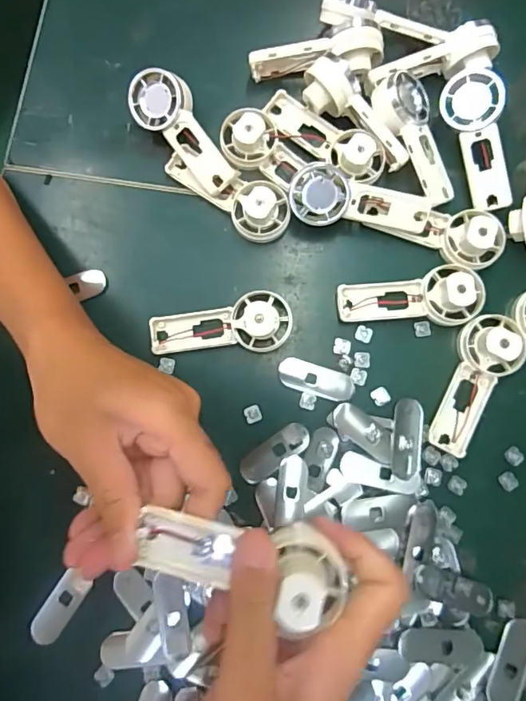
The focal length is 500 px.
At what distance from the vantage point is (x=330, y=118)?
340mm

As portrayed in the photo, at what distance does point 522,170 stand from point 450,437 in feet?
0.647

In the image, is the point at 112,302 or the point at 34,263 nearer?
the point at 34,263

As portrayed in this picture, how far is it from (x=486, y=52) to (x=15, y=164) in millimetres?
339

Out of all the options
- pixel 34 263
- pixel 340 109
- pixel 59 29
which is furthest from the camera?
pixel 59 29

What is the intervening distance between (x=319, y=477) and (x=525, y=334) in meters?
0.162

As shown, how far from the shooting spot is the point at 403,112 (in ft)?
1.042

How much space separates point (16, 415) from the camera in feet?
1.289

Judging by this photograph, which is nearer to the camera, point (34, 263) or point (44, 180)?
point (34, 263)

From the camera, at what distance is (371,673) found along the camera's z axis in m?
0.320

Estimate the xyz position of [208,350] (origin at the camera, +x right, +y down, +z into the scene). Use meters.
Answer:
(-0.036, -0.002, 0.338)

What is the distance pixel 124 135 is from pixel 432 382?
10.94 inches

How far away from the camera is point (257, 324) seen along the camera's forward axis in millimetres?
311

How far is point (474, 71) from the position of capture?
1.043 feet

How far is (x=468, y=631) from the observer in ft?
1.056

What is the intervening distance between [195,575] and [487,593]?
19.9cm

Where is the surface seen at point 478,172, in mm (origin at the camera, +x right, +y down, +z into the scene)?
(147, -122, 329)

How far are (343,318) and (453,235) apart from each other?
9.4cm

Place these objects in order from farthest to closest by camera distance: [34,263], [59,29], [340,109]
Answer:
1. [59,29]
2. [340,109]
3. [34,263]

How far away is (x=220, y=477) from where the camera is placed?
0.236m

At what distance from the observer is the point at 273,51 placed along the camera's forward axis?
324 millimetres

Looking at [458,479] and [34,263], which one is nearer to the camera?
[34,263]

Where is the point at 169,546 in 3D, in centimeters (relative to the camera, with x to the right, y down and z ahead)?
(-4.2, 8.6, 23.5)
